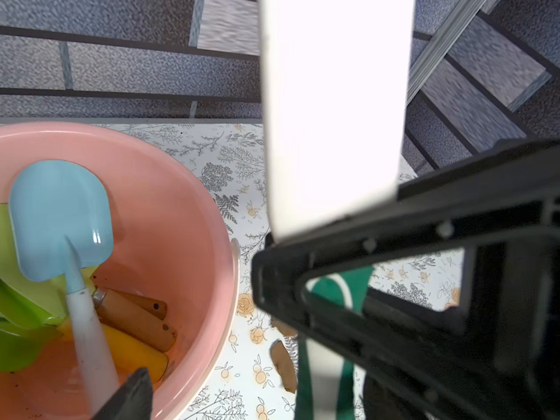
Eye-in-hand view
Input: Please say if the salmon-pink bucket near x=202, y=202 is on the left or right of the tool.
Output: left
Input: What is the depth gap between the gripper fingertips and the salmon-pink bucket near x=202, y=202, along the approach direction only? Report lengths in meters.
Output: 0.147m
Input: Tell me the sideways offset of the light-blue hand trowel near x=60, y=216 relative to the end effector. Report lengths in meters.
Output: 0.146m to the left
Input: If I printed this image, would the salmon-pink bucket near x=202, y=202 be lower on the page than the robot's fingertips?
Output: no
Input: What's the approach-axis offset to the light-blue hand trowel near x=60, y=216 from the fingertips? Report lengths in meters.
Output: 0.138m
